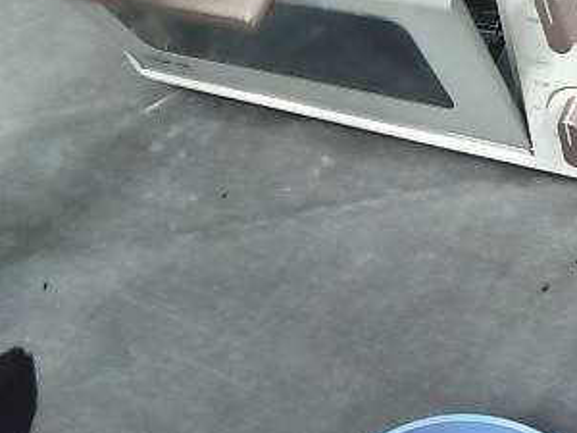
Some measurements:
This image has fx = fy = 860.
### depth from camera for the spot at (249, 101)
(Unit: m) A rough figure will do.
Approximately 0.57 metres

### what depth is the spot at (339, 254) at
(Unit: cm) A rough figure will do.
Approximately 49 centimetres

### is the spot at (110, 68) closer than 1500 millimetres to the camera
Yes

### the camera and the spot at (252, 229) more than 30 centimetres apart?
Yes

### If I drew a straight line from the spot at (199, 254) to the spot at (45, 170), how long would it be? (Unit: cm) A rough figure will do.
Approximately 16 centimetres

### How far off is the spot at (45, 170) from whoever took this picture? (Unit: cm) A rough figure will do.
Approximately 63 centimetres

